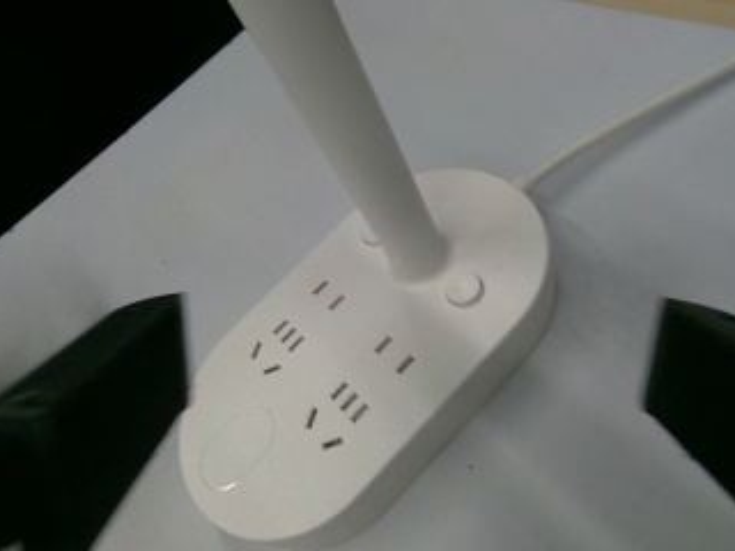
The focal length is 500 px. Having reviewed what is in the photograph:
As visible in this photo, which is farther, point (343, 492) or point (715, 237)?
point (715, 237)

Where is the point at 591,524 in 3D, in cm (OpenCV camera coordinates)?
(7.4, 8.2, 16.4)

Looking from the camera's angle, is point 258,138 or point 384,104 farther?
point 258,138

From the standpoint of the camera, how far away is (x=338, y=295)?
0.215 metres

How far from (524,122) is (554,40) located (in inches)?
2.62

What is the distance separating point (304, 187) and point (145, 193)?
5.68 inches

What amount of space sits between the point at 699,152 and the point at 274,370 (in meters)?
0.208

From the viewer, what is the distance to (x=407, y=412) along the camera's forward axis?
176 millimetres

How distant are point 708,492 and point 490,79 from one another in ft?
0.772

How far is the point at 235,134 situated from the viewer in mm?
372

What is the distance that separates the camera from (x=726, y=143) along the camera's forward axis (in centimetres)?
21.8

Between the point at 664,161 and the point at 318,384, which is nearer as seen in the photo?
the point at 318,384

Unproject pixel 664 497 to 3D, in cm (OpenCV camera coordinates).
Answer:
(9.6, 7.2, 16.0)

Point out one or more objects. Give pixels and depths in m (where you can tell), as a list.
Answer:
- round button (465, 285): 0.191 m
- white cord (683, 92)

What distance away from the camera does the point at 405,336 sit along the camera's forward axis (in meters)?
0.191

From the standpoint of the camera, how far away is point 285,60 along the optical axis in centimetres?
12.2

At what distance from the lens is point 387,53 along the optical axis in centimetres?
35.2

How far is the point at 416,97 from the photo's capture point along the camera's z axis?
31.4 centimetres
